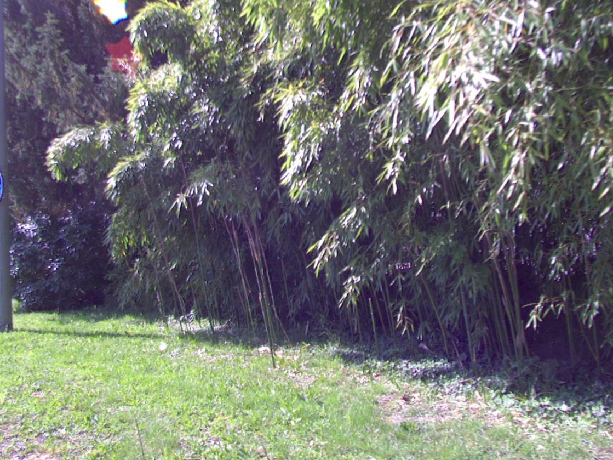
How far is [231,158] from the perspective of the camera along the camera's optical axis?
23.0 feet

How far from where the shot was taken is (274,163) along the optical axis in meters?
6.72

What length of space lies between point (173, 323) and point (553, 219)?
6345 mm

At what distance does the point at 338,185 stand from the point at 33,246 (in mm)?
10249

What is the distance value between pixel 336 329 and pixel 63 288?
700cm

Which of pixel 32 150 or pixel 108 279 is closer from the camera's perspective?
pixel 108 279

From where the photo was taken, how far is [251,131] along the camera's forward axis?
21.3ft

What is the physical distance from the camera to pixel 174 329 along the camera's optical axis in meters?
8.64

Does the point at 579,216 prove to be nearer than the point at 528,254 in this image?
Yes

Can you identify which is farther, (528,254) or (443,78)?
(528,254)

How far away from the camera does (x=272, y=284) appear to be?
8.55 m

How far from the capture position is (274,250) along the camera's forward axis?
306 inches

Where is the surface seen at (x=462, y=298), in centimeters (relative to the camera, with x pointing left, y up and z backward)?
(-147, -63, -515)

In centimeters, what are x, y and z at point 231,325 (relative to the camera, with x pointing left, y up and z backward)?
(116, -144, -844)

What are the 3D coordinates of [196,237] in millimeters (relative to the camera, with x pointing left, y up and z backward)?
(1696, -106, -8424)

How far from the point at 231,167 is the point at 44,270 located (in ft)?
23.7

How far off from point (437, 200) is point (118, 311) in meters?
8.57

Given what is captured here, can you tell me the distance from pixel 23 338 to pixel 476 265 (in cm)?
711

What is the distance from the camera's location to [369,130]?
16.7 ft

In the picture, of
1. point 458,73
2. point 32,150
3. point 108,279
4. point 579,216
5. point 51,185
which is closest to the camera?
point 458,73

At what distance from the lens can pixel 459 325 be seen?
614cm

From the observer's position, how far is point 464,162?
4.67 m

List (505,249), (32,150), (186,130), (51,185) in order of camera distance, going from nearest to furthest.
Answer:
(505,249), (186,130), (51,185), (32,150)
